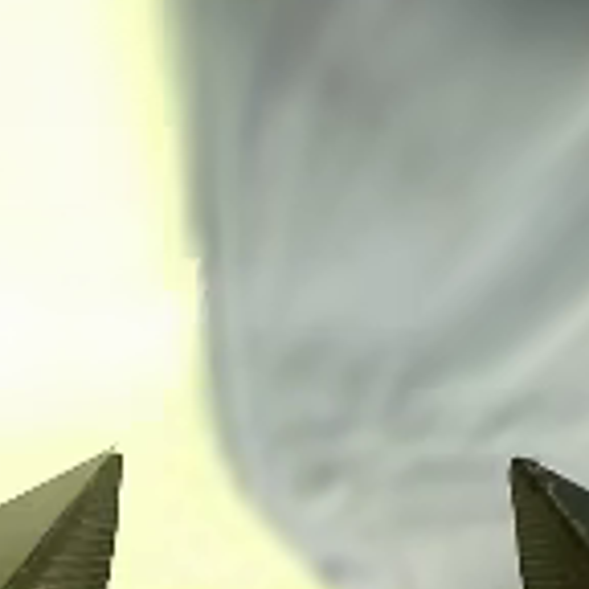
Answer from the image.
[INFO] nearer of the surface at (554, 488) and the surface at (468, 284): The surface at (554, 488).
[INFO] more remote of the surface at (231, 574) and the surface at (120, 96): The surface at (231, 574).
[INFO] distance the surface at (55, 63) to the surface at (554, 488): 11.9cm.
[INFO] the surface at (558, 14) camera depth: 19.4cm.
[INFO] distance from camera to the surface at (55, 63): 17.7cm.
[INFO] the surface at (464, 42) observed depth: 19.3cm.
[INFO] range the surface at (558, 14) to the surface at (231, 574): 18.1cm.
